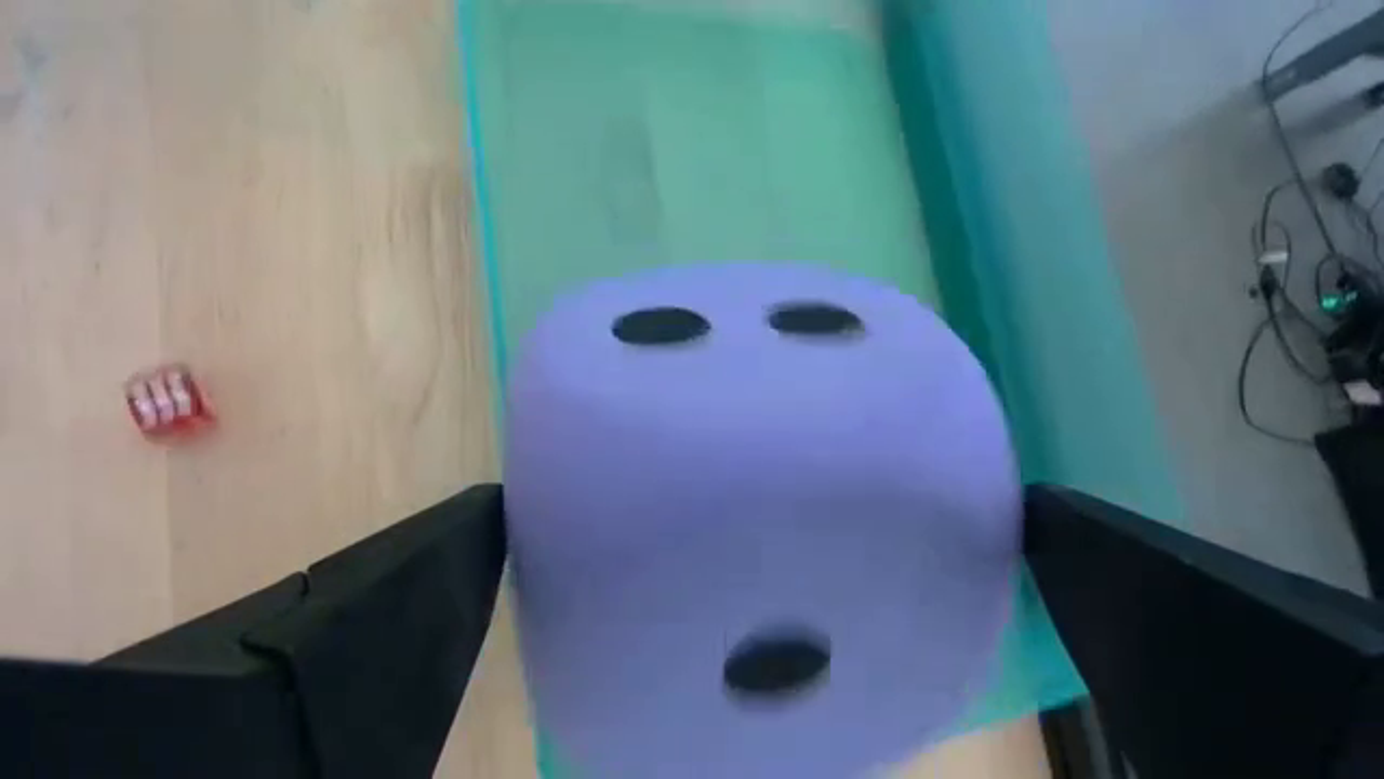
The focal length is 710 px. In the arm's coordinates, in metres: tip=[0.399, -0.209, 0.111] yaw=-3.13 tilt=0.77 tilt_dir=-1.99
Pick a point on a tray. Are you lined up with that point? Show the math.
Tray: at (714, 150)
Spot straight below the gripper: (762, 514)
Gap right in the image ≈ 0.033 m (as if seen from straight overhead; perspective puts the point's pixel left of the landing spot)
Gap up in the image ≈ 0.143 m
Image right, in the arm's axes = (cos(yaw), sin(yaw)) = (cos(-3.13), sin(-3.13)) = (-1.000, -0.012)
Image up, in the arm's axes = (-sin(yaw), cos(yaw)) = (0.012, -1.000)
Move = gap right × image right + gap up × image up = 0.033 × (-1.000, -0.012) + 0.143 × (0.012, -1.000) = (-0.031, -0.143) m
Goal = tip + move = (0.399, -0.209) + (-0.031, -0.143) = (0.368, -0.352) m
Length of the move = √((-0.031)² + (-0.143)²) = 0.146 m
Lined up (within 0.02 m)? 0.146 ≥ 0.02, so no
